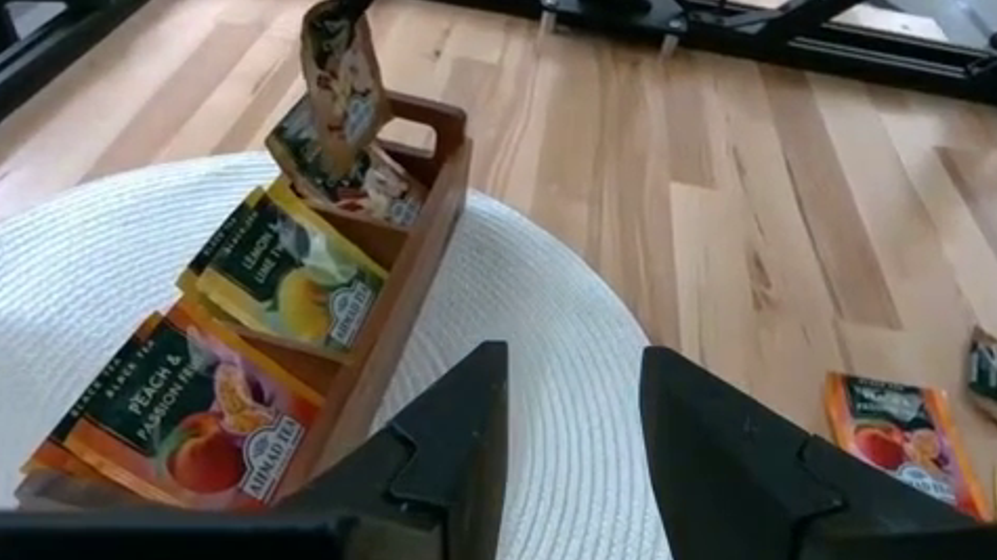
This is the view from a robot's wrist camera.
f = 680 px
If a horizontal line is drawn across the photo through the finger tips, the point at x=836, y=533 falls below it.
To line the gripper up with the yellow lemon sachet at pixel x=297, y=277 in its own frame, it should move 107 mm to the left and 47 mm down.
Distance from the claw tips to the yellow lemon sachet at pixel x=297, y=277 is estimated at 203 mm.
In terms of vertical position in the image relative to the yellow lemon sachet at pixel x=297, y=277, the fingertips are further down.
